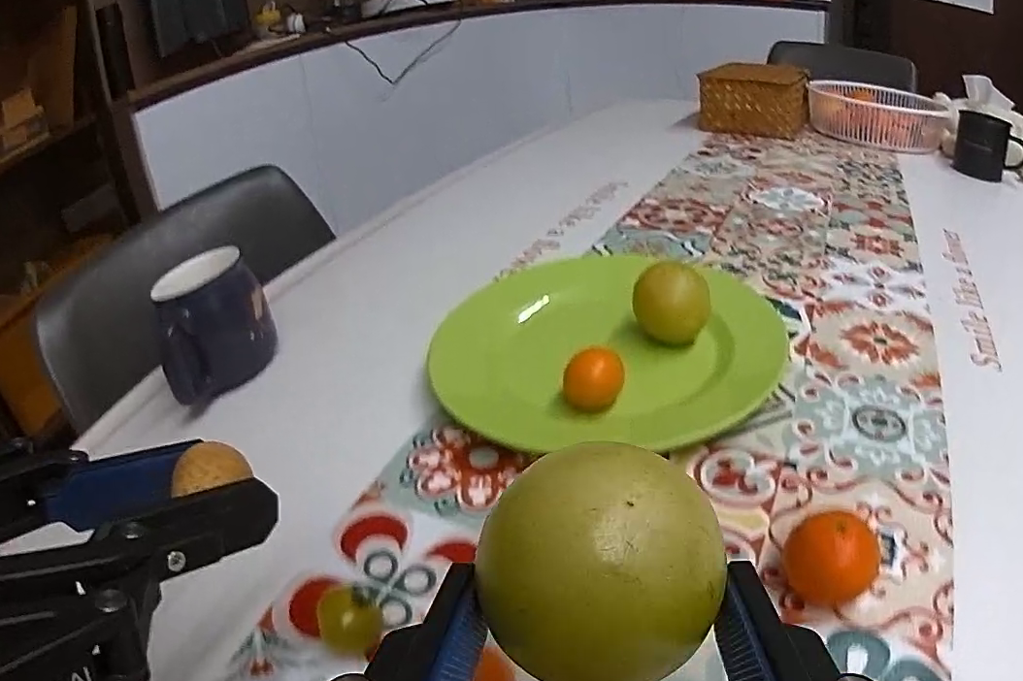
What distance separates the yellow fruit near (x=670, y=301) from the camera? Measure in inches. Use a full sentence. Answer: The yellow fruit near (x=670, y=301) has a depth from the camera of 13.6 inches.
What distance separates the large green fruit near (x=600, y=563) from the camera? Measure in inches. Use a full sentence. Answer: The large green fruit near (x=600, y=563) has a depth from the camera of 3.6 inches.
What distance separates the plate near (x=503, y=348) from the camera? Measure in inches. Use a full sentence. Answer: The plate near (x=503, y=348) has a depth from the camera of 14.9 inches.
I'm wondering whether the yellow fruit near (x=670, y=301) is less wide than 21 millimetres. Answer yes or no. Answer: No.
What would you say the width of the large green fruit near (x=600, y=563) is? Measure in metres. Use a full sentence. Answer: The large green fruit near (x=600, y=563) measures 0.043 metres across.
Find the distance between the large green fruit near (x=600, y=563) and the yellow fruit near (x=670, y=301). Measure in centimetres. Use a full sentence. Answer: From the large green fruit near (x=600, y=563) to the yellow fruit near (x=670, y=301) it is 27.2 centimetres.
